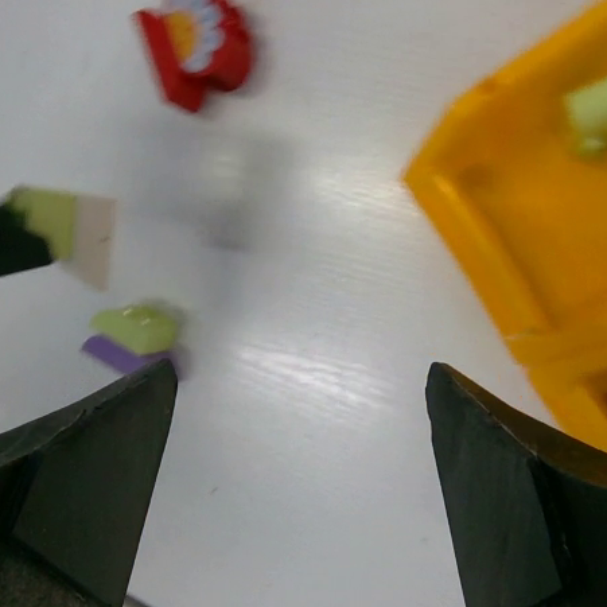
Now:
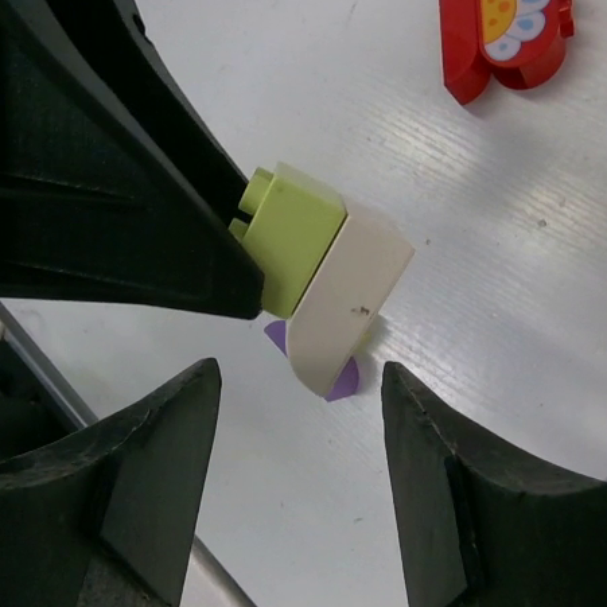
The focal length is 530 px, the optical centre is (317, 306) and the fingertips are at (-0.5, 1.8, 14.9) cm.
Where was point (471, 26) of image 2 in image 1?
[169, 50]
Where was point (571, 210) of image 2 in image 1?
[295, 170]
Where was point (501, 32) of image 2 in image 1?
[191, 51]
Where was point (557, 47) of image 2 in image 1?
[241, 52]
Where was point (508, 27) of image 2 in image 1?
[194, 45]
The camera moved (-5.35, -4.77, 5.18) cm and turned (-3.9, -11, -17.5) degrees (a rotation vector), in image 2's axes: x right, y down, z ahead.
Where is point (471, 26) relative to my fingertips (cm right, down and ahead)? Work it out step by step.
Same point in image 1: (169, 50)
Lens distortion: small
With the camera's turn undone = (169, 50) rotated by (3.9, 11, 17.5) degrees = (359, -8)
Shift in x = 359 − 471 = -112 px
Pixels from centre = 359 − 317 = 42 px
Depth = (focal length × move right − pixels from centre × move ahead) ÷ shift = (530 × (-5.35) − 42 × 5.18) ÷ (-112) = (-2835.5 − 217.56) ÷ (-112) = -3053.06 ÷ (-112) = 27.3 cm
Right of the camera ≈ 8.0 cm
Down from the camera ≈ -14.6 cm
Offset = (right, down, depth) − fingertips = (8.0, -14.6, 27.3) − (-0.5, 1.8, 14.9) = (8.5, -16.4, 12.4) cm
Between the fingers? no
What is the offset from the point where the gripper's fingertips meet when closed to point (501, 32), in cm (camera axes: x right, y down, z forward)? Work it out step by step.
Same point in image 1: (191, 51)
Lens distortion: small
With the camera's turn undone = (191, 51) rotated by (3.9, 11, 17.5) degrees = (380, -2)
Shift in x = 380 − 501 = -121 px
Pixels from centre = 380 − 317 = 63 px
Depth = (focal length × move right − pixels from centre × move ahead) ÷ shift = (530 × (-5.35) − 63 × 5.18) ÷ (-121) = (-2835.5 − 326.34) ÷ (-121) = -3161.84 ÷ (-121) = 26.1 cm
Right of the camera ≈ 9.2 cm
Down from the camera ≈ -13.6 cm
Offset = (right, down, depth) − fingertips = (9.2, -13.6, 26.1) − (-0.5, 1.8, 14.9) = (9.7, -15.4, 11.2) cm
Between the fingers? no
